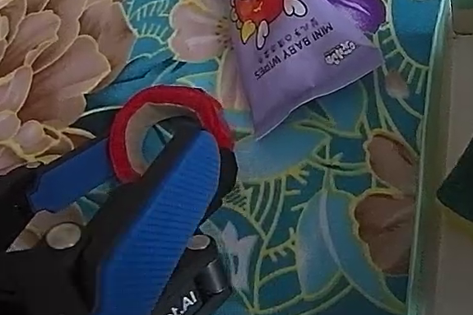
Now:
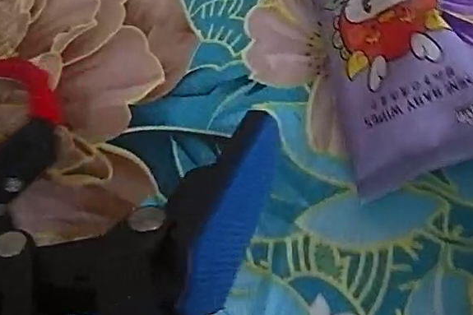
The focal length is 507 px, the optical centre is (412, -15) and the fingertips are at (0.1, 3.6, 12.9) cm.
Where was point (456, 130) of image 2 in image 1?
[326, 70]
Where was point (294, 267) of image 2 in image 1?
[209, 202]
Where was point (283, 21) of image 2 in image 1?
[198, 12]
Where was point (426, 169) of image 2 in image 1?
[302, 103]
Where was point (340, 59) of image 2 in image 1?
[236, 30]
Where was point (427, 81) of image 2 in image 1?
[297, 33]
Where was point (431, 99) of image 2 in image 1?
[302, 47]
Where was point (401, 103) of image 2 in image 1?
[279, 54]
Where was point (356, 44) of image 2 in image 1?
[246, 14]
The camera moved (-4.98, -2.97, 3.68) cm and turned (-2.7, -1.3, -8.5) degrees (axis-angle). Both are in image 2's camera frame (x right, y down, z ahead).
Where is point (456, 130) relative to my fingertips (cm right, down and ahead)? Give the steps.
In image 1: (326, 70)
Lens distortion: small
Corrected for the turn = (326, 70) rotated by (2.7, 1.3, 8.5) degrees = (329, 33)
Disparity in x = 329 − 456 = -127 px
Pixels from centre = 329 − 412 = -83 px
Depth = (focal length × move right − pixels from centre × move ahead) ÷ disparity = (507 × (-4.98) − (-83) × 3.68) ÷ (-127) = (-2524.86 − (-305.44)) ÷ (-127) = -2219.42 ÷ (-127) = 17.5 cm
Right of the camera ≈ 1.6 cm
Down from the camera ≈ 5.2 cm
Offset = (right, down, depth) − fingertips = (1.6, 5.2, 17.5) − (0.1, 3.6, 12.9) = (1.5, 1.6, 4.6) cm
Would closing now pinch that exact spot? no
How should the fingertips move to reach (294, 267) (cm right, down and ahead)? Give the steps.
In image 1: (209, 202)
Lens distortion: too large to triangulate
Depth ≈ 15.1 cm
Right of the camera ≈ -4.1 cm
Down from the camera ≈ 9.7 cm
Offset = (right, down, depth) − fingertips = (-4.1, 9.7, 15.1) − (0.1, 3.6, 12.9) = (-4.2, 6.1, 2.2) cm
Would closing now pinch that exact spot? no
